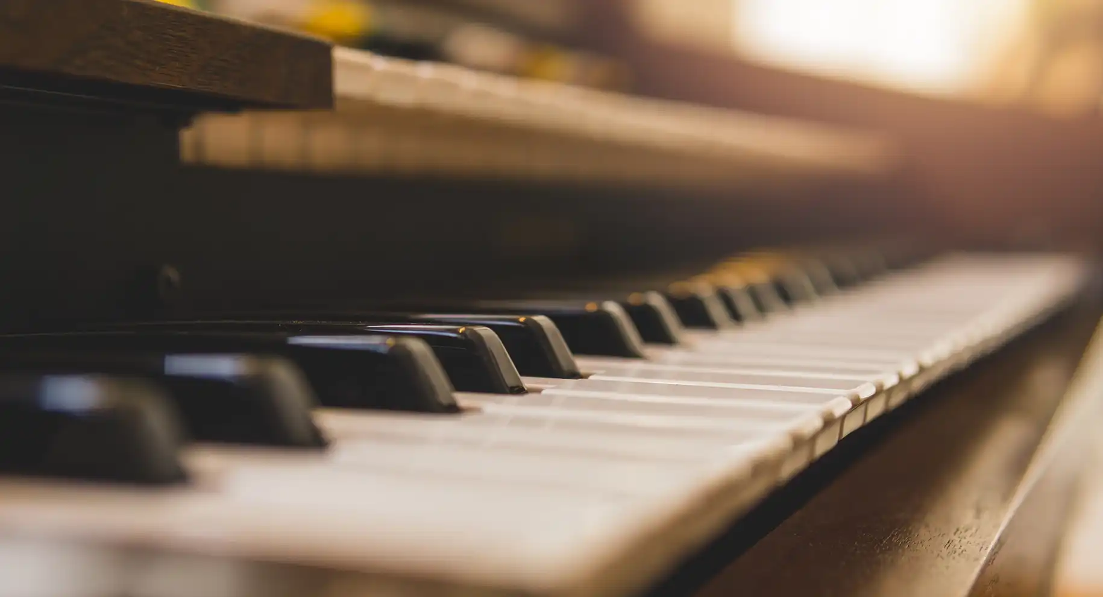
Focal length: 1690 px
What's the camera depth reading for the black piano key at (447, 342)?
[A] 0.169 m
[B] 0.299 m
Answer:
[B]
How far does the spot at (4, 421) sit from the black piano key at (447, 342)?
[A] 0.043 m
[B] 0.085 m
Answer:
[B]
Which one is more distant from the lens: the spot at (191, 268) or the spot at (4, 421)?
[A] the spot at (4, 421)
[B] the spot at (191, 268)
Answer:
[B]
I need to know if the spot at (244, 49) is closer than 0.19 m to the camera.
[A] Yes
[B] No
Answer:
[B]
